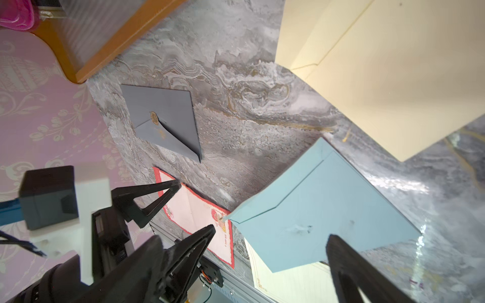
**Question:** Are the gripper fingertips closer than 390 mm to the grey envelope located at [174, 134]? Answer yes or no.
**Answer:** Yes.

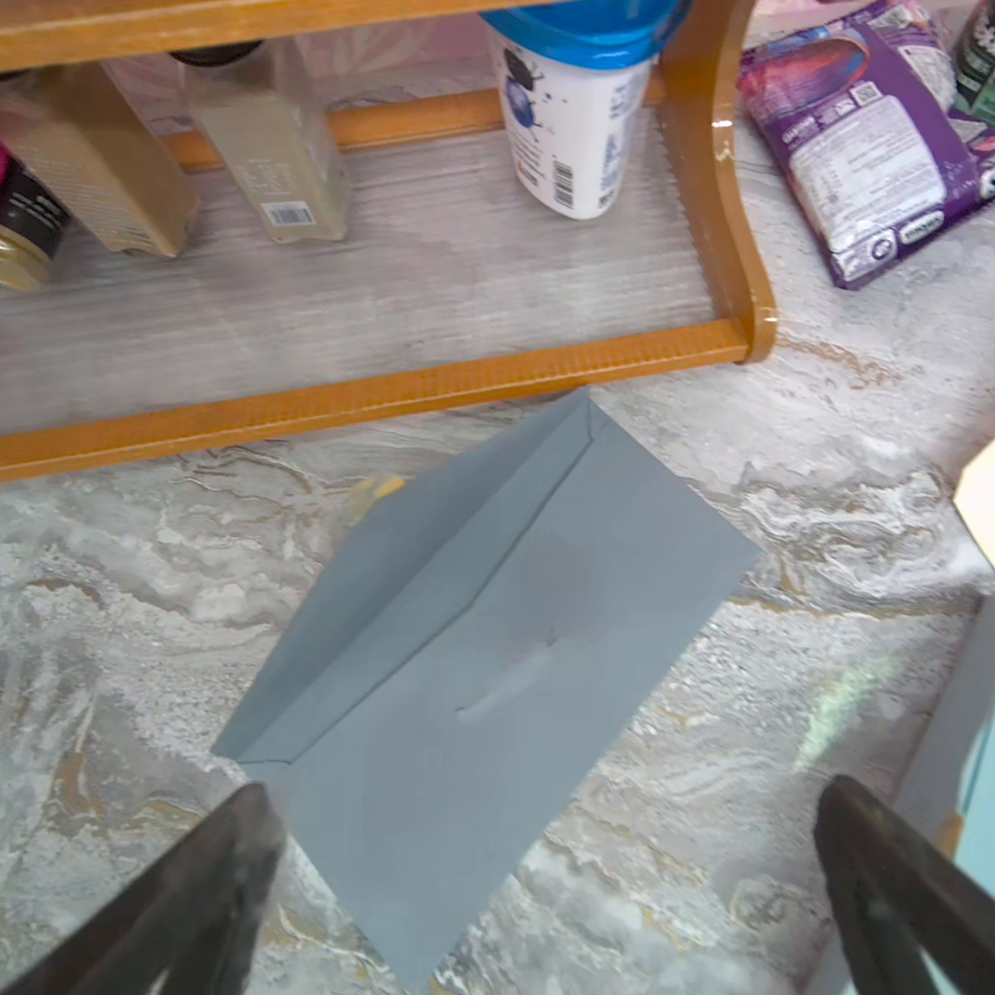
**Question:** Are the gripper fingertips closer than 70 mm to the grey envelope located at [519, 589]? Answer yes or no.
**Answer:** No.

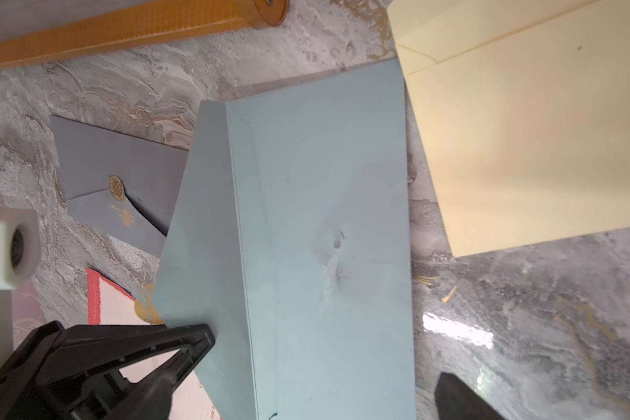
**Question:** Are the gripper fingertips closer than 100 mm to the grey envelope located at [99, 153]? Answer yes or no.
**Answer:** No.

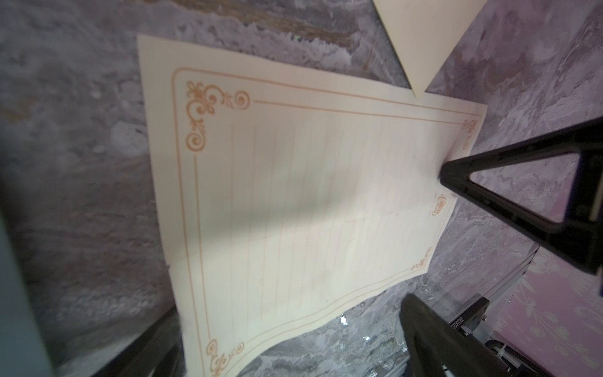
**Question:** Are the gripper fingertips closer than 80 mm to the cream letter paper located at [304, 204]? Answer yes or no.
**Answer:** Yes.

